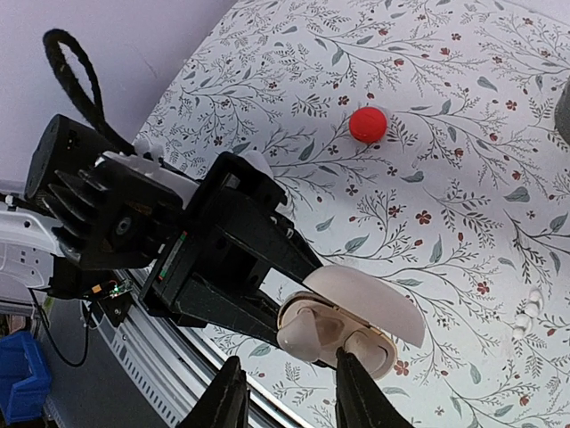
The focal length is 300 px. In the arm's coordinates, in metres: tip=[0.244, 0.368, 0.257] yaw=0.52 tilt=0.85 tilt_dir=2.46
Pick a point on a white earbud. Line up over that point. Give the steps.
White earbud: at (297, 338)
Going straight down, the gripper lands at: (301, 362)
Offset right in the picture ≈ 0.000 m
Offset up in the picture ≈ 0.009 m
Picture right, in the arm's axes = (cos(yaw), sin(yaw)) = (cos(0.52), sin(0.52)) = (0.868, 0.497)
Picture up, in the arm's axes = (-sin(yaw), cos(yaw)) = (-0.497, 0.868)
Move = offset right · picture right + offset up · picture up = 0.000 · (0.868, 0.497) + 0.009 · (-0.497, 0.868) = (-0.004, 0.008) m
New position = tip + move = (0.244, 0.368) + (-0.004, 0.008) = (0.240, 0.376) m
Distance to move = √((-0.004)² + 0.008²) = 0.009 m
Lined up to begin with (within 0.02 m)? 0.009 < 0.02, so yes
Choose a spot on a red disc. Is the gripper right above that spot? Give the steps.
Red disc: at (369, 122)
Going straight down, the gripper lands at: (301, 362)
Offset right in the picture ≈ 0.020 m
Offset up in the picture ≈ 0.239 m
Picture right, in the arm's axes = (cos(yaw), sin(yaw)) = (cos(0.52), sin(0.52)) = (0.868, 0.497)
Picture up, in the arm's axes = (-sin(yaw), cos(yaw)) = (-0.497, 0.868)
Move = offset right · picture right + offset up · picture up = 0.020 · (0.868, 0.497) + 0.239 · (-0.497, 0.868) = (-0.101, 0.217) m
New position = tip + move = (0.244, 0.368) + (-0.101, 0.217) = (0.143, 0.585) m
Distance to move = √((-0.101)² + 0.217²) = 0.239 m
Lined up (within 0.02 m)? 0.239 ≥ 0.02, so no
